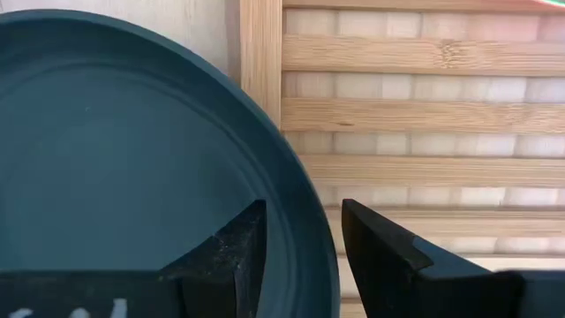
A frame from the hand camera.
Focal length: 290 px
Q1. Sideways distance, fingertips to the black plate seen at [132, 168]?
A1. 7.9 cm left

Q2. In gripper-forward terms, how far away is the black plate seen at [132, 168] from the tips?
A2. 2.5 cm

